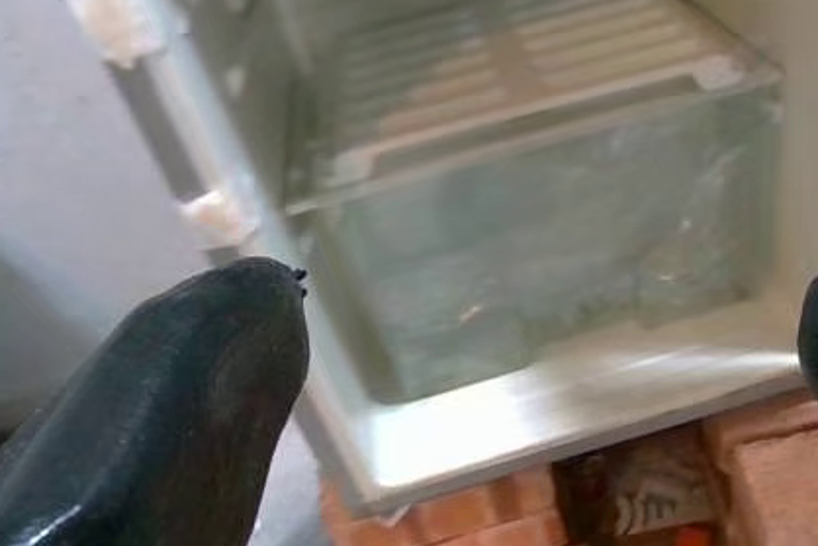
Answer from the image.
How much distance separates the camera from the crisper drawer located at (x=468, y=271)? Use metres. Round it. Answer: 0.65 m.
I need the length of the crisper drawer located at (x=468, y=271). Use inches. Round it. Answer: 14 in.
